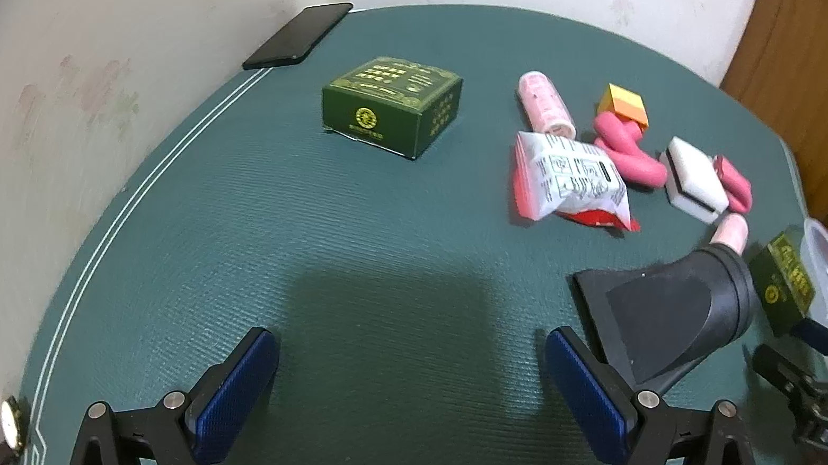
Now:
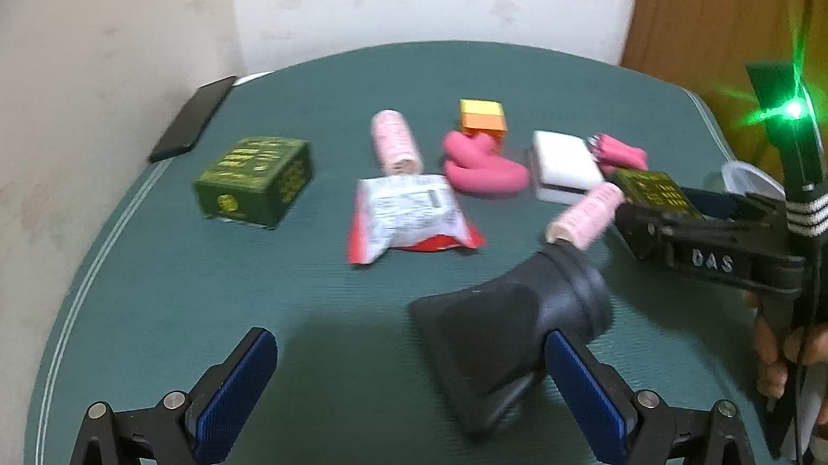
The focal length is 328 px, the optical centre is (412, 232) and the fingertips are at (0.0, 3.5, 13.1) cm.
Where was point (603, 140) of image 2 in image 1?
[722, 162]
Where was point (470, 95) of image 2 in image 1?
[615, 82]
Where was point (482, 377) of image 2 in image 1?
[648, 360]
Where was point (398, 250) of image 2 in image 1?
[556, 215]
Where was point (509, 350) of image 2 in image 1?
[678, 338]
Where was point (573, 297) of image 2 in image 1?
[735, 301]
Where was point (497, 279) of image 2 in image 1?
[668, 267]
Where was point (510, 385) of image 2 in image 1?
[671, 371]
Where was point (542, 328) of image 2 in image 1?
[710, 323]
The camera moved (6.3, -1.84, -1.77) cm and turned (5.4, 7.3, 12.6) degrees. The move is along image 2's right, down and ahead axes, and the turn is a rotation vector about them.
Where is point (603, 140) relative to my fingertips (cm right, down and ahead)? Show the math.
Same point in image 1: (722, 162)
Lens distortion: too large to triangulate
Depth ≈ 23.9 cm
Right of the camera ≈ 16.4 cm
Down from the camera ≈ -8.0 cm
From the fingertips = (right, down, depth) - fingertips = (16.4, -8.0, 23.9) - (0.0, 3.5, 13.1) = (16.4, -11.5, 10.8) cm
Between the fingers? no
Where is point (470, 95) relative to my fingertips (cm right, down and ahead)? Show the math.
Same point in image 1: (615, 82)
Lens distortion: too large to triangulate
Depth ≈ 31.4 cm
Right of the camera ≈ 6.0 cm
Down from the camera ≈ -14.2 cm
From the fingertips = (right, down, depth) - fingertips = (6.0, -14.2, 31.4) - (0.0, 3.5, 13.1) = (6.0, -17.7, 18.3) cm
Between the fingers? no
